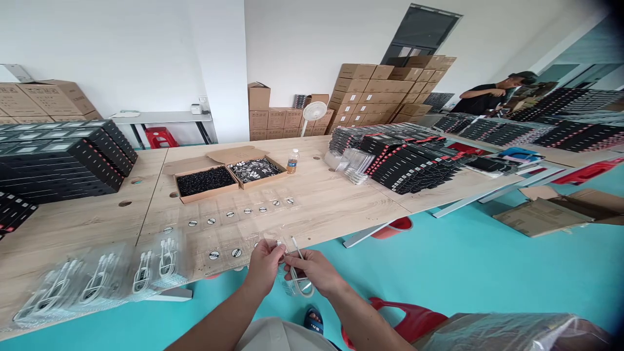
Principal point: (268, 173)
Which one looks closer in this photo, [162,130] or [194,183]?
[194,183]

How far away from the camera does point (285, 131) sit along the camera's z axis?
2.785 m

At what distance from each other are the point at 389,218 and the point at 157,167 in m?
1.431

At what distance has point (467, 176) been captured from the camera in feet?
3.696

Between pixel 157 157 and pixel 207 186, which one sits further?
pixel 157 157

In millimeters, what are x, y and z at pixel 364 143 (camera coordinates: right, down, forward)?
(621, -255, 1012)

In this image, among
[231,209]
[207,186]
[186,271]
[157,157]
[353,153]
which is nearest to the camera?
[186,271]

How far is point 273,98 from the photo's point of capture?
8.160 feet

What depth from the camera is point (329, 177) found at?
1.018 meters

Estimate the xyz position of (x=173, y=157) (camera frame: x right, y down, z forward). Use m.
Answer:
(-0.713, -0.155, 1.156)

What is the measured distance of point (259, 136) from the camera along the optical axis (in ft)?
8.897

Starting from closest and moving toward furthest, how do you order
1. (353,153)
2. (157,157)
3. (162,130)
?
1. (353,153)
2. (157,157)
3. (162,130)

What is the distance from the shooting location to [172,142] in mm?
2478

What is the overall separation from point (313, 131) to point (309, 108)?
1.320 meters

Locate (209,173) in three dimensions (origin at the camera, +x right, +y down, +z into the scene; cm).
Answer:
(-35.6, 0.2, 93.6)

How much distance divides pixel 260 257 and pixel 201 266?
0.356 m

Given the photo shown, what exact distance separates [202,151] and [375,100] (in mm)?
3400

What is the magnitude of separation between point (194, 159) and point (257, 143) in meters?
0.547

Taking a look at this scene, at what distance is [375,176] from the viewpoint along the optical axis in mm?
1007

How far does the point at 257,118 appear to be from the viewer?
93.99 inches

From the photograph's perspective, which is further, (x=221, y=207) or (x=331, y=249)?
(x=331, y=249)

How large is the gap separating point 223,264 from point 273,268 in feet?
1.077

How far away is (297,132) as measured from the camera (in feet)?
9.334
